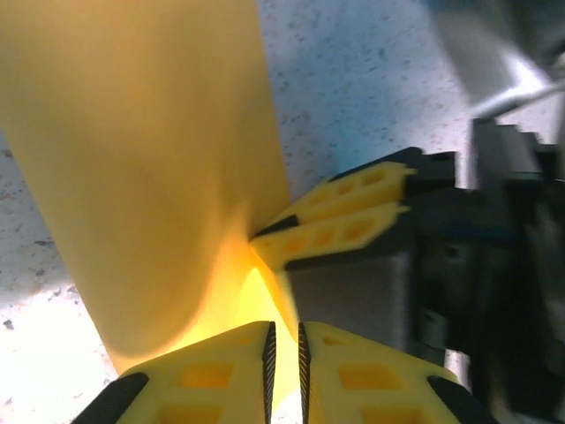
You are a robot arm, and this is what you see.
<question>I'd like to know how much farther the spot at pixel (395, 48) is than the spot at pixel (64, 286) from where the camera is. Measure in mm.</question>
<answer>56 millimetres.</answer>
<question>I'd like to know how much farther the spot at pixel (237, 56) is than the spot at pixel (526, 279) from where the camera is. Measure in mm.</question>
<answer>39 millimetres.</answer>
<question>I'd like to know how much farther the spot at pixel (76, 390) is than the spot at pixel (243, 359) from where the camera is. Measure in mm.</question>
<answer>45 millimetres.</answer>
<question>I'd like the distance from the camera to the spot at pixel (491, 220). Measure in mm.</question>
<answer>79 millimetres.</answer>
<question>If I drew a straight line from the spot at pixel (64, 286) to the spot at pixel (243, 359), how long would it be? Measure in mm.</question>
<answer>69 millimetres.</answer>
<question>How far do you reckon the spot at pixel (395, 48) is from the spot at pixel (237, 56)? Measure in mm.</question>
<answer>83 millimetres.</answer>
